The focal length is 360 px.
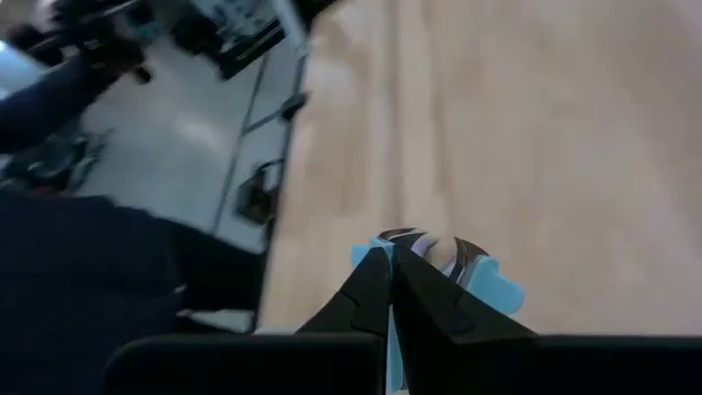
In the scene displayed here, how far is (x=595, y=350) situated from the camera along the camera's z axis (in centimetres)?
3.3

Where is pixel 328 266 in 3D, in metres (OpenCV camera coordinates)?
(-0.024, 0.070, 0.367)

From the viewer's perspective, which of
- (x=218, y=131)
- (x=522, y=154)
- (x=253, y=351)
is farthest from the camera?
(x=218, y=131)

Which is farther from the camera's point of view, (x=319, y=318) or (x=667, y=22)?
(x=667, y=22)

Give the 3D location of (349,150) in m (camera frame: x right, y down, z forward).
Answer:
(-0.003, -0.058, 0.428)

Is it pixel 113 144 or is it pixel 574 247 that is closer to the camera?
pixel 574 247

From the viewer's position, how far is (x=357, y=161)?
0.411 meters

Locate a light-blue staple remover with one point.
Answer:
[495,288]

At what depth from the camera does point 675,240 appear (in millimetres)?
202

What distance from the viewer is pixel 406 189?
0.347 metres

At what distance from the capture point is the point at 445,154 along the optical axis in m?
0.335

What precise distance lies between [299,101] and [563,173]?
0.400 meters

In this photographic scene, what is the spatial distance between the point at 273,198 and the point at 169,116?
341.6 centimetres

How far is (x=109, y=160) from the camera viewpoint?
2.910 m

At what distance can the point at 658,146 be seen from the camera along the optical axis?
0.748 feet

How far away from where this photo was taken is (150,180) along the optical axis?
3040 millimetres

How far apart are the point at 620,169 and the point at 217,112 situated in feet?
10.656

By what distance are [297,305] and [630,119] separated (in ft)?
1.075
